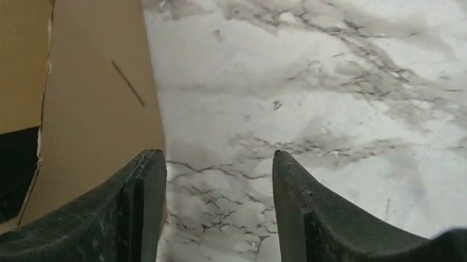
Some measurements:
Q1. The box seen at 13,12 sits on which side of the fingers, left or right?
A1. Left

